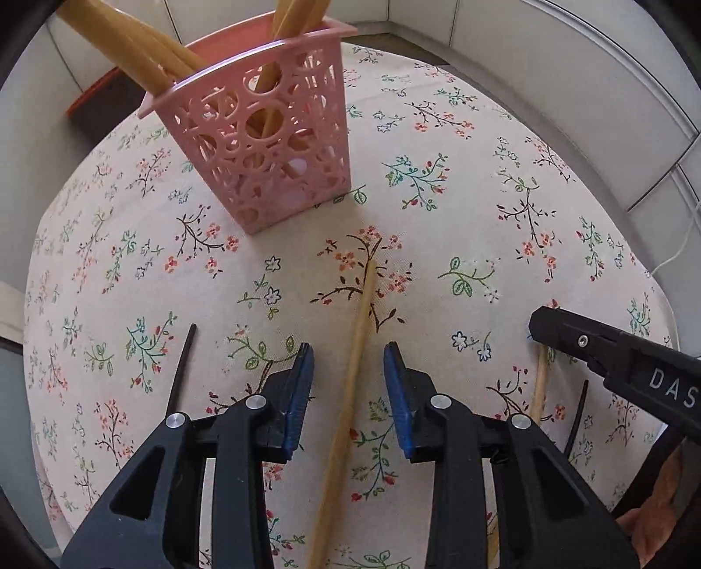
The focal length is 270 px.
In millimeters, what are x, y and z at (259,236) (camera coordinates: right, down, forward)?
(-53, -29, 149)

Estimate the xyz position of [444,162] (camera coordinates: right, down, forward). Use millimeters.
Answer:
(64, -85, 164)

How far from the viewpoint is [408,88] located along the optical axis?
0.199m

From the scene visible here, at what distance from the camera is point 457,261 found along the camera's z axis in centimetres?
13.9

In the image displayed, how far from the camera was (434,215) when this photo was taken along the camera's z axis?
0.149m

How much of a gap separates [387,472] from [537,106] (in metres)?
0.835

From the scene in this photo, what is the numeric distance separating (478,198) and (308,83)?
0.409 feet

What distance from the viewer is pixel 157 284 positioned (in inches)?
5.54

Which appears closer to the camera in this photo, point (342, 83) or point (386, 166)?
point (342, 83)

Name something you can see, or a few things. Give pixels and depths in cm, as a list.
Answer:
- thin black stick (182,367): 12.3 cm
- wooden chopstick (350,394): 11.8 cm
- pink perforated utensil holder (267,145): 9.8 cm

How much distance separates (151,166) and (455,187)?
0.253 metres

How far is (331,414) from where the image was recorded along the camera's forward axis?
116 millimetres

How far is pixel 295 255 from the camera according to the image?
144mm

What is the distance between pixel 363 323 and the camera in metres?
0.129

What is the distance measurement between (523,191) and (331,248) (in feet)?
0.467

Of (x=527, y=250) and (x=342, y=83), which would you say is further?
(x=527, y=250)

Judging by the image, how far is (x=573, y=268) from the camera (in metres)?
0.136

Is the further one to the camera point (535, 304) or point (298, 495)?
point (535, 304)
